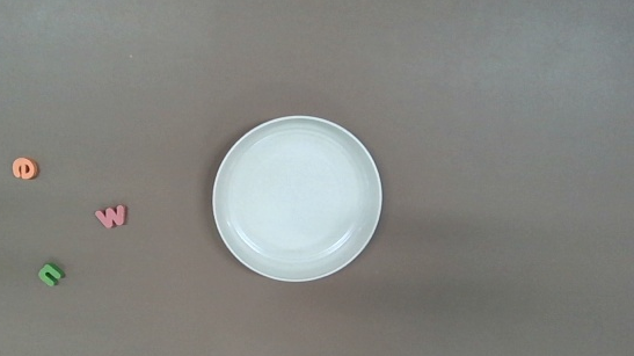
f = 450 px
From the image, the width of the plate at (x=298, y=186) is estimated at 19.8 cm.
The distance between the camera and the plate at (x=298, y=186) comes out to 53.9 cm.
